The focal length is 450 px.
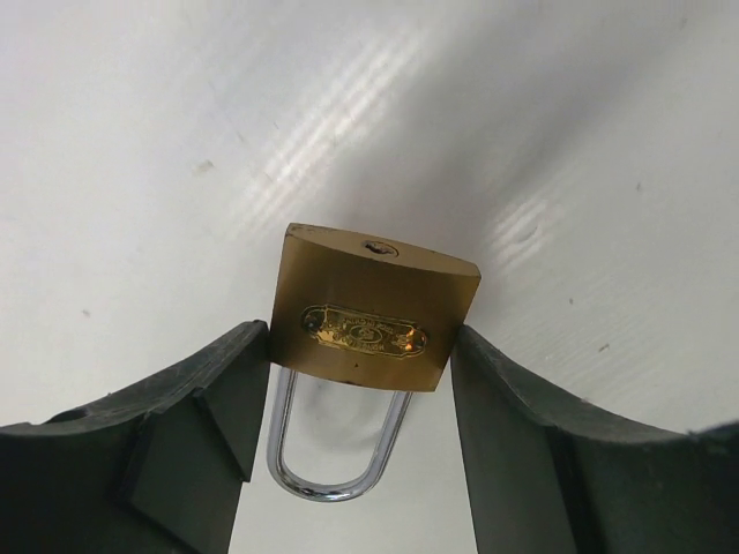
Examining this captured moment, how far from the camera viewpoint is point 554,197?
15.9 centimetres

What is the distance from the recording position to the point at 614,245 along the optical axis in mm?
163

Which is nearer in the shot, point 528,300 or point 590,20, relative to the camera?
point 590,20

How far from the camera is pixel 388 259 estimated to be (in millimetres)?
125

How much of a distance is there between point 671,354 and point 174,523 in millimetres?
181

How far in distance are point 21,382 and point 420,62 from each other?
0.771ft

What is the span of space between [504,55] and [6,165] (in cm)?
19.3

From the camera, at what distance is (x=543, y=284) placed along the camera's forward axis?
171mm

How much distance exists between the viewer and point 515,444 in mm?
80

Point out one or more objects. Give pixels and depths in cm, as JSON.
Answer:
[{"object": "steel shackle", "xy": [335, 462], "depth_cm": 21.4}, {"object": "brass padlock", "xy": [373, 311], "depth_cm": 12.9}]

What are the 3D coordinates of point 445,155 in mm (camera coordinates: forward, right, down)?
(158, 25, -44)

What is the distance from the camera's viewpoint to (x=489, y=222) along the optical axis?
0.540ft

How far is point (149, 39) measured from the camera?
0.506ft

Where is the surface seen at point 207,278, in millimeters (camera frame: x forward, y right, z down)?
(186, -69, -1)

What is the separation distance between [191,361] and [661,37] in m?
0.164

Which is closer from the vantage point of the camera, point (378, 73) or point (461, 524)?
point (378, 73)

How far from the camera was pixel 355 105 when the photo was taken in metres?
0.155

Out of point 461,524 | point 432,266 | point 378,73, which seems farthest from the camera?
point 461,524
